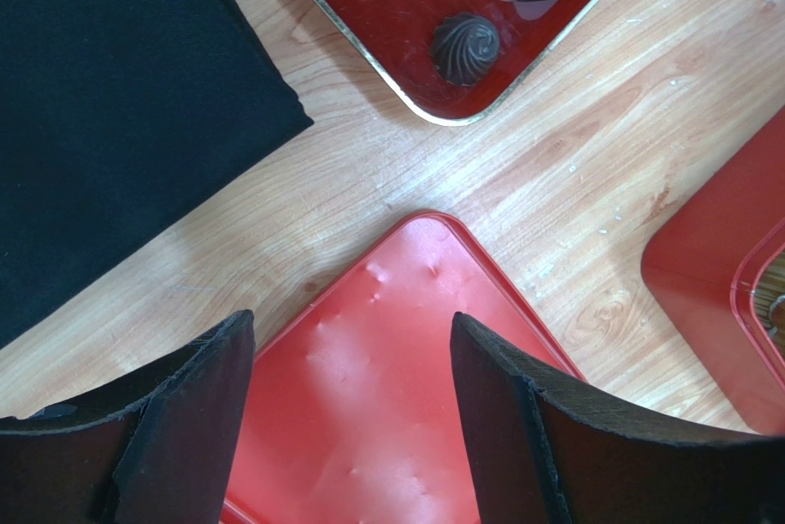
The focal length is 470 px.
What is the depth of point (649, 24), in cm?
23.1
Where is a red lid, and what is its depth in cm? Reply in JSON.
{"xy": [352, 453], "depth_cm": 25.1}
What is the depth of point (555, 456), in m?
0.071
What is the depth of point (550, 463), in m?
0.073
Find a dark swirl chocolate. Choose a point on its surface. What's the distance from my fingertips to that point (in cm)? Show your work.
Where the fingertips would meet: at (351, 326), depth ≈ 14.9 cm
Dark swirl chocolate: at (465, 48), depth ≈ 19.6 cm
Ahead = object depth - fingertip depth = 19.6 - 14.9 = 4.7 cm
Right of the fingertips ≈ 4.7 cm
Down from the fingertips ≈ -11.0 cm
Straight-line distance = √(ahead² + right² + down²) = √(4.7² + 4.7² + (-11.0)²) = 12.9 cm
